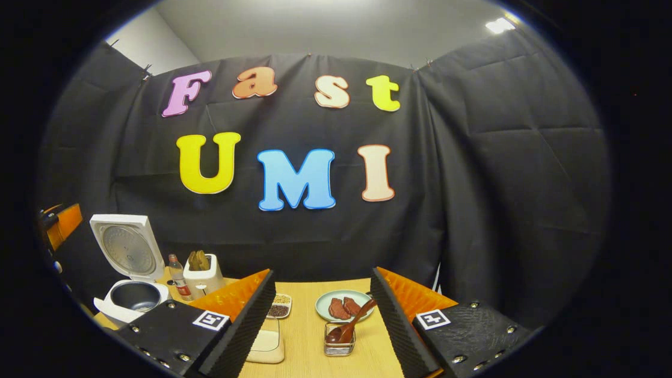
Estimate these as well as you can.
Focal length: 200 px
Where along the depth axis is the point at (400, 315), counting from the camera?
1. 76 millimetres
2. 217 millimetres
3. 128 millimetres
1
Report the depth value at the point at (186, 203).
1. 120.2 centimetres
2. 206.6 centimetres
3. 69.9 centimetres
3
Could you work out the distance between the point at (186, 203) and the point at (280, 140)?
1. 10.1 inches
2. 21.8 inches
2
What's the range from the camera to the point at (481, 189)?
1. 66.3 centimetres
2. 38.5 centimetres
1
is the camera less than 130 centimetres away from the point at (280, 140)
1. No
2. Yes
2
